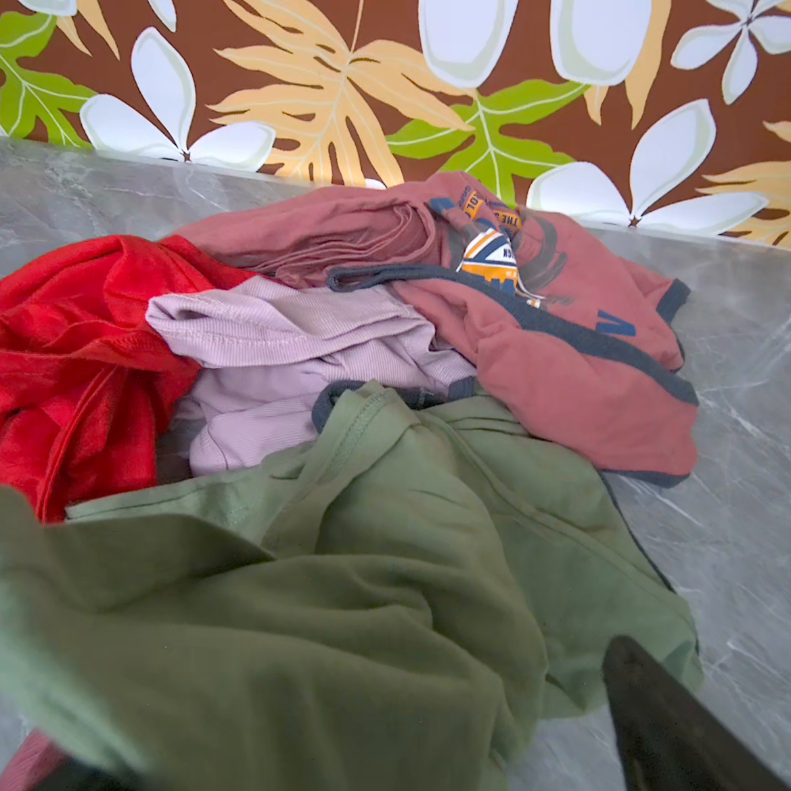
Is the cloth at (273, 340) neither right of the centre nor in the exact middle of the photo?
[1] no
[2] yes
[2] yes
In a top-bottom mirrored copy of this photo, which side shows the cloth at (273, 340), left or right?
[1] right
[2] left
[2] left
